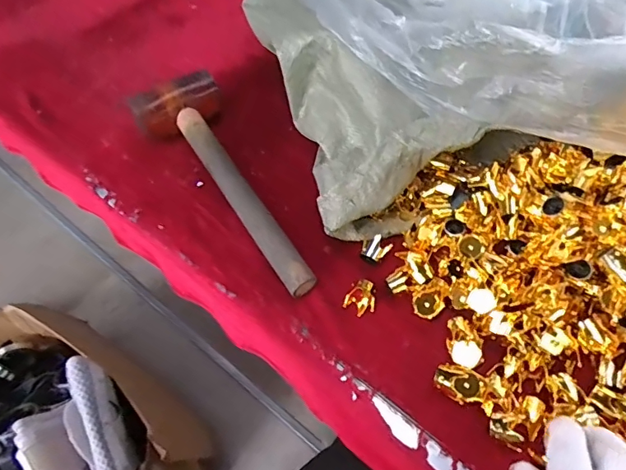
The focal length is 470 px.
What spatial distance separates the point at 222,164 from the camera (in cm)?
51.7

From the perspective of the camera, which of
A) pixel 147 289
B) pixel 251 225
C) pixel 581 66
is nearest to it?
pixel 581 66

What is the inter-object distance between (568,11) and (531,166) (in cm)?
14.5

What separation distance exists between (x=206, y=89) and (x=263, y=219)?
0.202m

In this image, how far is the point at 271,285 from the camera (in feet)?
1.434

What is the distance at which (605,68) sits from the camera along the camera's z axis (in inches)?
15.13

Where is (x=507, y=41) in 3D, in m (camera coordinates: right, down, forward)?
(0.157, -0.156, 0.377)

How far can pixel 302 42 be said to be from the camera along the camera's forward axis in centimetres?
48.3

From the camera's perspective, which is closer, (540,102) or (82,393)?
(540,102)

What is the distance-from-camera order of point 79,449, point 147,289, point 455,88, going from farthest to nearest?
1. point 147,289
2. point 79,449
3. point 455,88

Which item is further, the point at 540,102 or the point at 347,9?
the point at 347,9

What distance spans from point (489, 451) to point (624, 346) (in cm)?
14.8

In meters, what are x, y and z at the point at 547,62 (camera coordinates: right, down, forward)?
(0.202, -0.148, 0.399)

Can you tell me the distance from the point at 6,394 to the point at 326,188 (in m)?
0.810

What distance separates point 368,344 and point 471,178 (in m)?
0.211

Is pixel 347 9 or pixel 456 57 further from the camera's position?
pixel 347 9

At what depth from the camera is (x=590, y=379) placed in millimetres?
382

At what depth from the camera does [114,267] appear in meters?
1.276

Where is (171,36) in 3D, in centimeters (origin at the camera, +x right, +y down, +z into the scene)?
(-18.1, -25.3, 60.9)

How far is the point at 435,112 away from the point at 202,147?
0.837 ft

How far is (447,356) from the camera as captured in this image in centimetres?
39.6

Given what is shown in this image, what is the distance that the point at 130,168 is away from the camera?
53.6cm

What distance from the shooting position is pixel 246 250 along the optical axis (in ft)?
1.478
